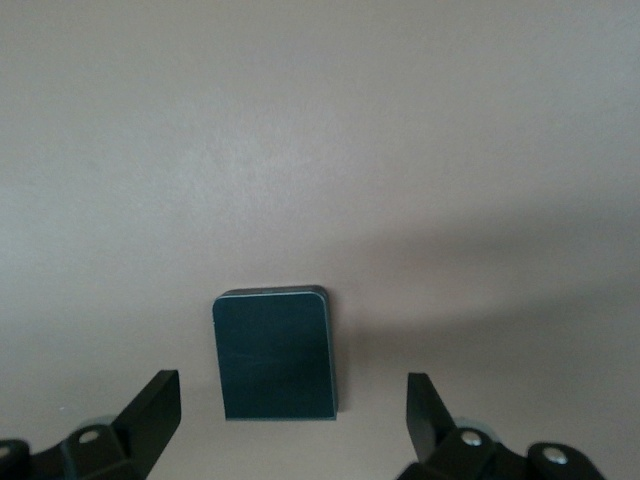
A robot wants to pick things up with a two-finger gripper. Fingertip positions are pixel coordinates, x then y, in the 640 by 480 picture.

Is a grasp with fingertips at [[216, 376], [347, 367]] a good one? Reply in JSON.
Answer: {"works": true}

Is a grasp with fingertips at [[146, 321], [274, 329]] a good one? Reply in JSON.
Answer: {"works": false, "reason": "finger_hits_object"}

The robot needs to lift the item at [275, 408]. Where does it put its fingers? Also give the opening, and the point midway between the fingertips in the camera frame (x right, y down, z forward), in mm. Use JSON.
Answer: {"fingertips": [[211, 352], [348, 349]], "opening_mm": 90, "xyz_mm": [-28, 70, 247]}

